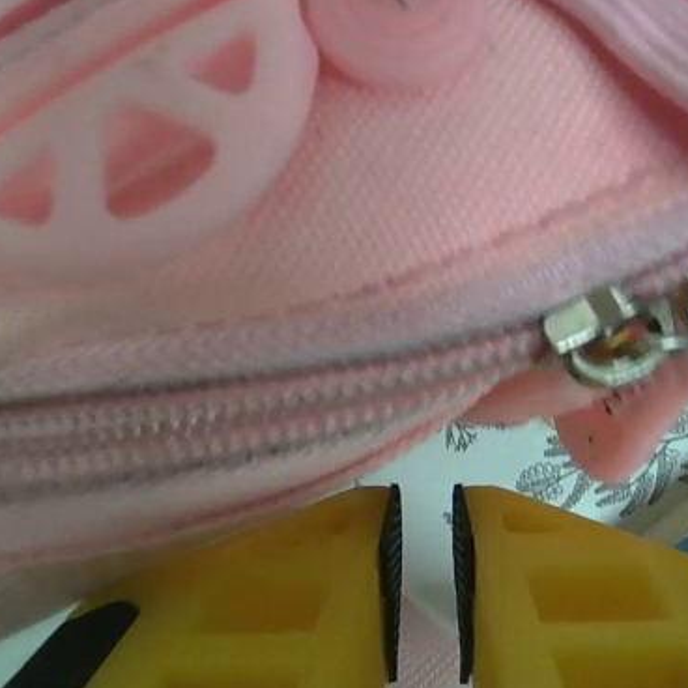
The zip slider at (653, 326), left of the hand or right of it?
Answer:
right
